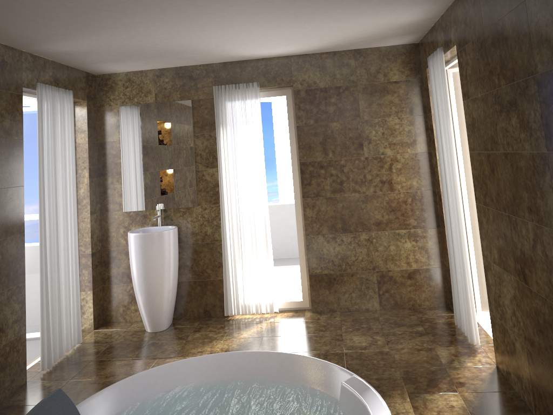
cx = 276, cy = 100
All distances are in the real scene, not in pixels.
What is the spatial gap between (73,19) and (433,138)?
319cm

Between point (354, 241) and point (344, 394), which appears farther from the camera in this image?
point (354, 241)

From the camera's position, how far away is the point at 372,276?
441 cm

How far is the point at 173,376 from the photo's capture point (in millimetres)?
3026

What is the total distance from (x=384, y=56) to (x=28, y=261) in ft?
13.0

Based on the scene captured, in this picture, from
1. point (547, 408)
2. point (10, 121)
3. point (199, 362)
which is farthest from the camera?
point (10, 121)

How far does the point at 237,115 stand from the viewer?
471cm

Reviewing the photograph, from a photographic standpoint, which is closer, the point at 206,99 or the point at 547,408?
the point at 547,408

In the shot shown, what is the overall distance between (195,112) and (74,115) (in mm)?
1203

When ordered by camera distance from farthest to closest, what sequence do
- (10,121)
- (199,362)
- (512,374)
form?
(10,121)
(199,362)
(512,374)

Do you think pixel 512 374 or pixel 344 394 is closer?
pixel 344 394

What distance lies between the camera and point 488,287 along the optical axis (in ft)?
10.3

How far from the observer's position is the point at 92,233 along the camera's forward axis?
4.56m

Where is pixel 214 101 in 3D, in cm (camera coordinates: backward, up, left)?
(-475, -2, 64)

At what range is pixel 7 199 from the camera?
341 centimetres

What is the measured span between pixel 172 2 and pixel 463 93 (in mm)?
2086

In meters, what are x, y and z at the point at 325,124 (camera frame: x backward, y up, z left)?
(-4.61, -0.24, -0.48)

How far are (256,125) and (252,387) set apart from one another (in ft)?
7.61

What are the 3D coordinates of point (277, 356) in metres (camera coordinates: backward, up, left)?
(-3.09, -1.70, -0.01)

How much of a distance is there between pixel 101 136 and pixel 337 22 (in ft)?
9.07

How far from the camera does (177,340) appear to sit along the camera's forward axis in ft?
13.2

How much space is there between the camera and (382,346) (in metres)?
3.57

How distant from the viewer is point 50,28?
10.6 ft
